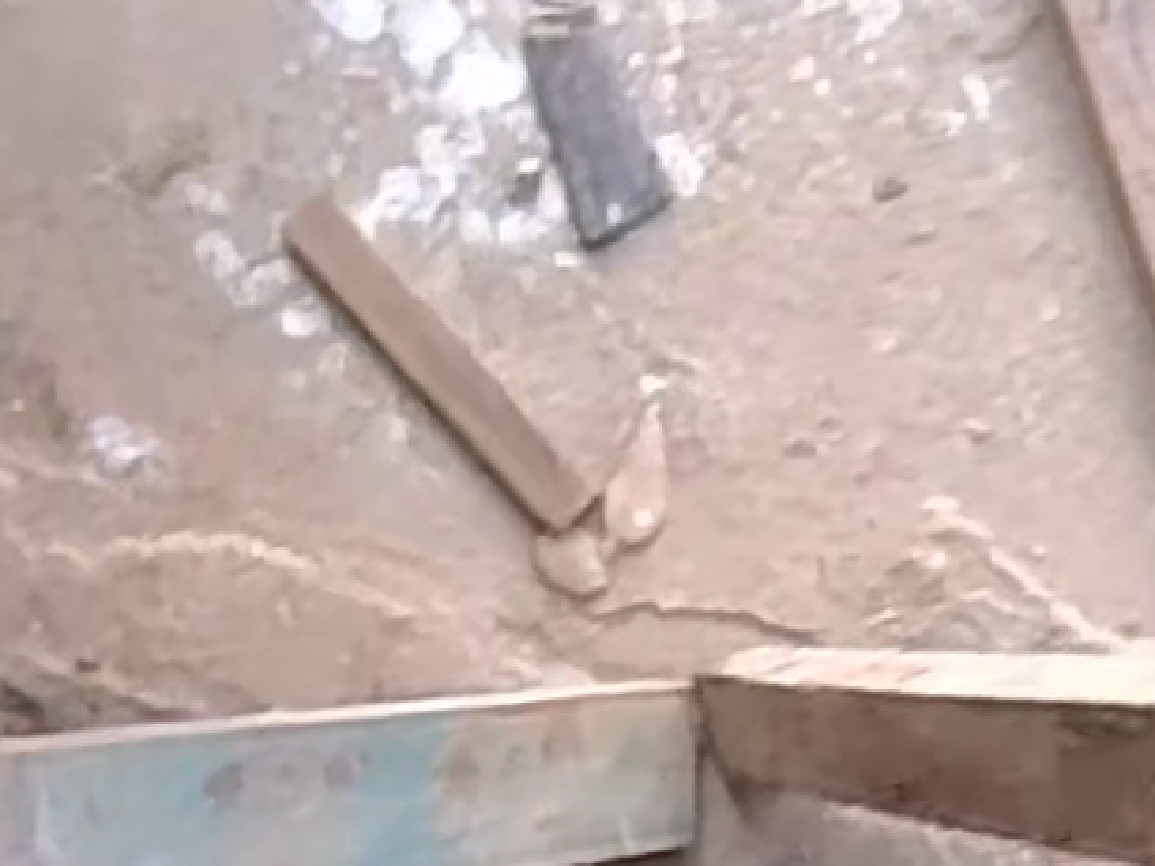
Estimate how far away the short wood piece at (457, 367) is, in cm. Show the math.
Edges: (294, 211), (582, 524)
Physical size ≈ 26.9 cm
Size in the image = √((582 - 294)² + (524 - 211)²) = 425 px
Focal length ≈ 1970 px
Distance = focal length × physical size / size in the image = 1970 × 26.9 / 425 = 124.7 cm
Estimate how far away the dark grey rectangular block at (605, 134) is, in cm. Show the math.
Edges: (545, 20), (619, 241)
Physical size ≈ 14.7 cm
Size in the image = √((619 - 545)² + (241 - 20)²) = 233 px
Distance = focal length × physical size / size in the image = 1970 × 14.7 / 233 = 124.3 cm
